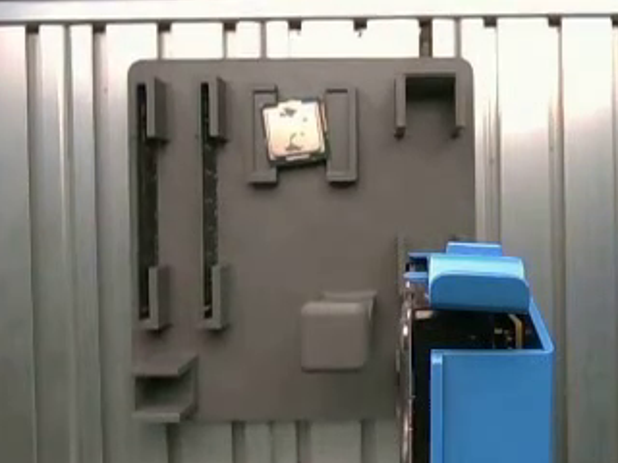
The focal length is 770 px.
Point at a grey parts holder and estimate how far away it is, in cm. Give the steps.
Location: (263, 263)
Edges: (302, 60), (302, 419)
Size in the image = 419 - 60 = 359 px
Real size ≈ 21.7 cm
Distance from the camera = focal length · real size / size in the image = 770 · 21.7 / 359 = 46.5 cm
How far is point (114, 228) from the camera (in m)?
0.465
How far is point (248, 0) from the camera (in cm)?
46.6
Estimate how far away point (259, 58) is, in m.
0.459
